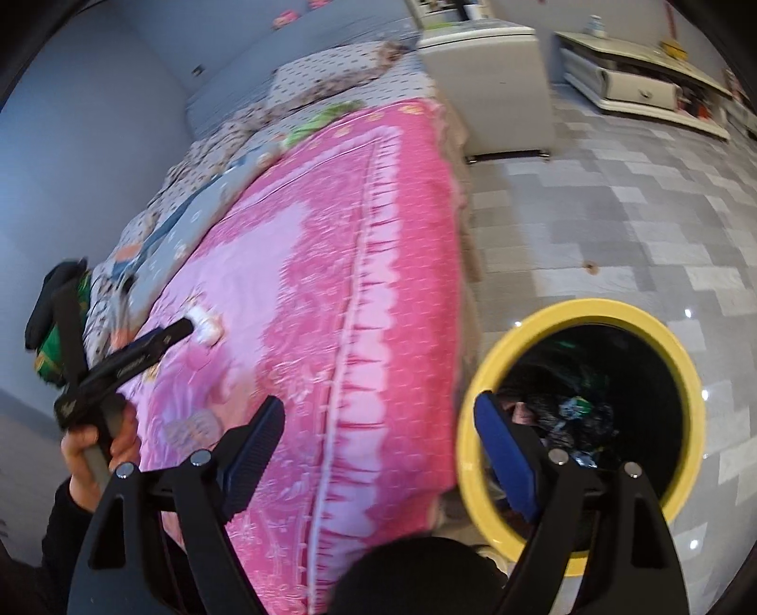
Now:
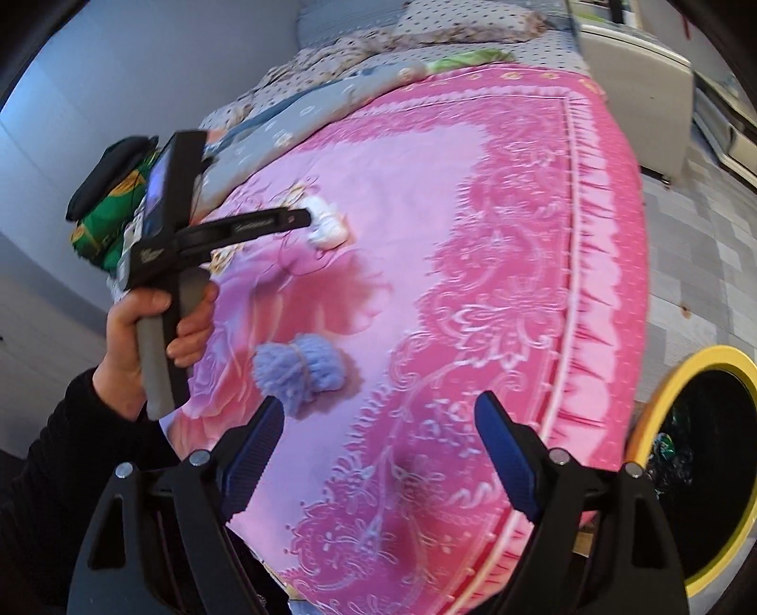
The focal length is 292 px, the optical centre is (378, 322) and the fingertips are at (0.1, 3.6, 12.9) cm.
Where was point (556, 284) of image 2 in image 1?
[332, 329]
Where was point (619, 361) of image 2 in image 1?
[390, 371]
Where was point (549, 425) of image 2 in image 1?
[331, 434]
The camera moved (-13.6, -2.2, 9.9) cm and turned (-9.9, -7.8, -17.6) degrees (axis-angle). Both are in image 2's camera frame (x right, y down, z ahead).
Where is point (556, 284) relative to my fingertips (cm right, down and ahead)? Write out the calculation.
Same point in image 1: (332, 329)
Lens distortion: too large to triangulate
Depth ≈ 19.4 cm
Right of the camera ≈ 13.8 cm
Down from the camera ≈ -3.0 cm
From the fingertips = (right, down, depth) - fingertips = (13.8, -3.0, 19.4) - (0.1, 3.6, 12.9) = (13.7, -6.6, 6.5) cm
Would the fingertips close on that exact spot? no
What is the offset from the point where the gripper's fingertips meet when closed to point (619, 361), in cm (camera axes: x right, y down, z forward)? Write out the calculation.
Same point in image 1: (390, 371)
Lens distortion: too large to triangulate
Depth ≈ 15.6 cm
Right of the camera ≈ 17.5 cm
Down from the camera ≈ 2.8 cm
From the fingertips = (right, down, depth) - fingertips = (17.5, 2.8, 15.6) - (0.1, 3.6, 12.9) = (17.4, -0.8, 2.7) cm
Would the fingertips close on that exact spot? no
